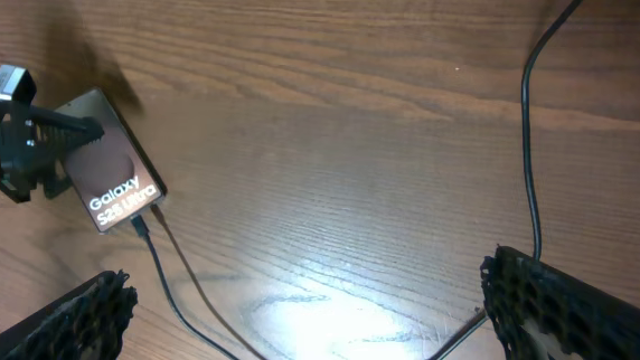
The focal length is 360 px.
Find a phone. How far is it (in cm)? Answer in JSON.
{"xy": [109, 169], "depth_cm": 39.8}
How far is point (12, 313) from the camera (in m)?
0.493
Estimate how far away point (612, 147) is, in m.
0.266
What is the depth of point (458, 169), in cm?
30.2
